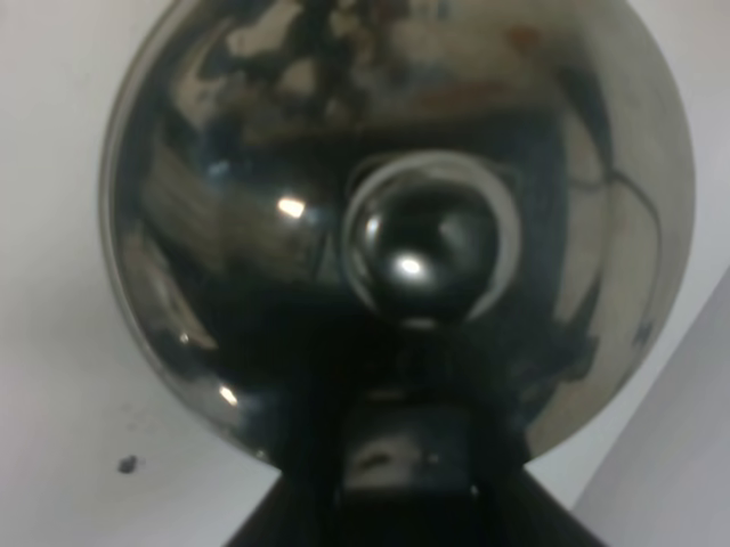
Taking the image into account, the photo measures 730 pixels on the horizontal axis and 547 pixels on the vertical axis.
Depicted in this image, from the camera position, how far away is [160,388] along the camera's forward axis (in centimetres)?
23.4

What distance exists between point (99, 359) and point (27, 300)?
32 mm

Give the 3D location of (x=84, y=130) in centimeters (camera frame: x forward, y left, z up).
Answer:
(17.3, 6.9, 3.7)

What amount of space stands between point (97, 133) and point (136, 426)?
10.9cm

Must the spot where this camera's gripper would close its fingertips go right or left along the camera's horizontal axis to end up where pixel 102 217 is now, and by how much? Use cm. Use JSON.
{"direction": "left", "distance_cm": 7.5}

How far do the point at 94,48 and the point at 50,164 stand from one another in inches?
1.23

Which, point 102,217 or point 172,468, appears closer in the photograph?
point 102,217

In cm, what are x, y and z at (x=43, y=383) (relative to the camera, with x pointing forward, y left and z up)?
(20.8, 9.6, -3.2)

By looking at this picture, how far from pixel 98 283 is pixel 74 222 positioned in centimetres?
2.2

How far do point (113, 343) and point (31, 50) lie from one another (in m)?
0.092

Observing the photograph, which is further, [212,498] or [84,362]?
[212,498]

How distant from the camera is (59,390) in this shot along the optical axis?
0.213 meters

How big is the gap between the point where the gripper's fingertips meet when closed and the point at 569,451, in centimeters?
37.9

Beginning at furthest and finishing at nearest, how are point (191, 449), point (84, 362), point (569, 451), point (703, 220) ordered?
1. point (569, 451)
2. point (703, 220)
3. point (191, 449)
4. point (84, 362)

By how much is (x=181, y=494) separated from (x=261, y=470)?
0.035 metres

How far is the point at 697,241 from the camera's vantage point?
1.265 ft

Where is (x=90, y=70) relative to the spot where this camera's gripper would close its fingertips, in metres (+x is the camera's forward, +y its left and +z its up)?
(0.046, 0.070, 0.080)

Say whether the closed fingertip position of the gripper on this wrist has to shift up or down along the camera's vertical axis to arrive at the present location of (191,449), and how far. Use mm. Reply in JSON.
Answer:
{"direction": "down", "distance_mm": 34}

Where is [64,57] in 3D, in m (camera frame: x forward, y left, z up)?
(0.161, 0.069, 0.051)

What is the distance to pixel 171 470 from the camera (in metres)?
0.260

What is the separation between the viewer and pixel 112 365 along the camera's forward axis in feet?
0.715

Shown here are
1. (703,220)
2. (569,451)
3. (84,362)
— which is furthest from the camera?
(569,451)

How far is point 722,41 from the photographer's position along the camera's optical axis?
296 mm

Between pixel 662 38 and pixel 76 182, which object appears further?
pixel 662 38

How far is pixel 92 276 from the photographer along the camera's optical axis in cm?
19.7

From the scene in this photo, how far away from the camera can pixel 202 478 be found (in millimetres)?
272

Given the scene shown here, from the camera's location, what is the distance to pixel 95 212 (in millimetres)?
186
